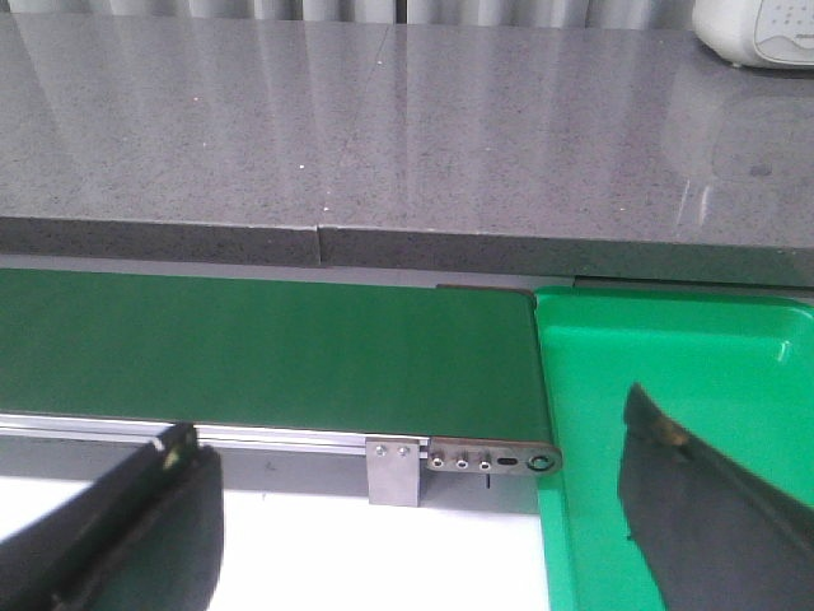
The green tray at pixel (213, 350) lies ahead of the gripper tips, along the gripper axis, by 301 mm.
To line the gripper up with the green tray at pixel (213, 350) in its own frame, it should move 139 mm to the left and 124 mm down.
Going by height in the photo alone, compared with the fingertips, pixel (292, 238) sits higher.
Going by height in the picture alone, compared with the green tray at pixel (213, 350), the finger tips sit lower.
